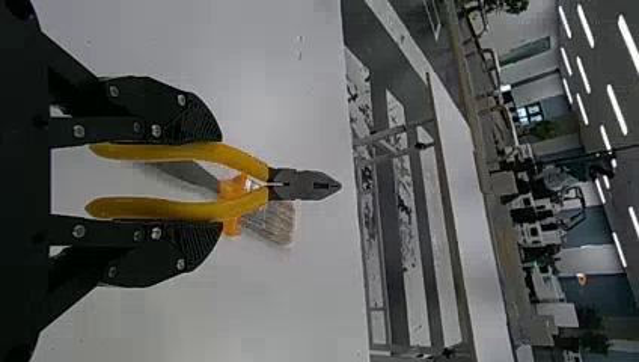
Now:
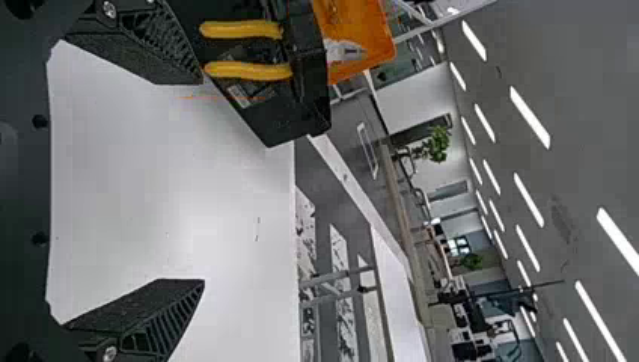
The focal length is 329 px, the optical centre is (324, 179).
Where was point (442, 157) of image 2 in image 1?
[522, 6]
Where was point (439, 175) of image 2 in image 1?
[516, 31]
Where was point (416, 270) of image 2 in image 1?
[479, 139]
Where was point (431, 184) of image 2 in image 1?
[505, 44]
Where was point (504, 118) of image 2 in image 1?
out of view
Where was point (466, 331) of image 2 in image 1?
[527, 197]
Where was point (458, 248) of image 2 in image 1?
[529, 116]
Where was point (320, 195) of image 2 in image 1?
[374, 58]
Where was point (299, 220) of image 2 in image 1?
[352, 85]
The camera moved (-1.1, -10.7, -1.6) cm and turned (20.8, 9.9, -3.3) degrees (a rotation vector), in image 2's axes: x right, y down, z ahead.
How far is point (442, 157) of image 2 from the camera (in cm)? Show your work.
Same point in image 1: (522, 6)
Lens distortion: small
With the camera's turn undone = (522, 6) rotated by (-20.8, -9.9, 3.3) degrees = (441, 154)
Parallax in y = 154 − 157 = -3 px, too small to triangulate
Estimated depth ≈ 900.9 cm
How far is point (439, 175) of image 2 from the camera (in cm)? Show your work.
Same point in image 1: (516, 31)
Lens distortion: small
With the camera's turn undone = (516, 31) rotated by (-20.8, -9.9, 3.3) degrees = (438, 173)
Parallax in y = 173 − 175 = -2 px, too small to triangulate
Estimated depth ≈ 1033.9 cm
